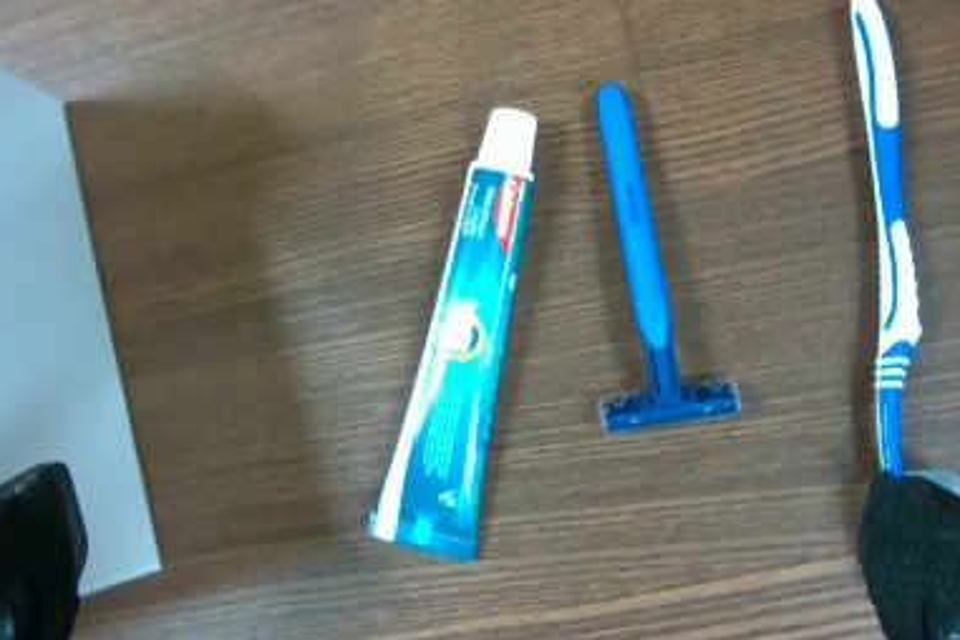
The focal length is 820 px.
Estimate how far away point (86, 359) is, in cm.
28.6
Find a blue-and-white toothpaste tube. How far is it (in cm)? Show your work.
Pixel: (429, 505)
Endpoints: (422, 548), (487, 124)
Size in pixels = sqrt((487 - 422)**2 + (548 - 124)**2) = 429 px
True size ~ 13.7 cm
Distance = focal length * true size / size in pixels = 820 * 13.7 / 429 = 26.2 cm
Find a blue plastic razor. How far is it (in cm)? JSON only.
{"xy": [676, 401], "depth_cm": 24.7}
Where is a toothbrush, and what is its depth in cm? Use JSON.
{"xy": [870, 39], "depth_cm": 26.6}
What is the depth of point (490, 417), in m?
0.259
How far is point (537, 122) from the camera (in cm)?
29.0
